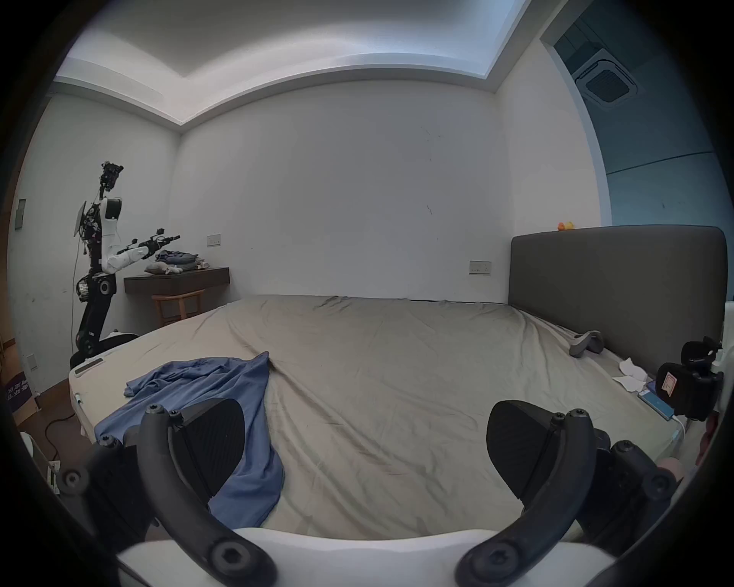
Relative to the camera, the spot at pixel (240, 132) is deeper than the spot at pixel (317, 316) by 1.0 ft.
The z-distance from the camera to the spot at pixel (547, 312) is 3.1 ft.
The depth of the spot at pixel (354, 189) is 4.7 ft.
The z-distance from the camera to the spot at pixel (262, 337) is 2.6 ft.
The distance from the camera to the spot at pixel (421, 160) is 4.4 ft.
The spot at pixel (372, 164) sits 4.5 ft from the camera.
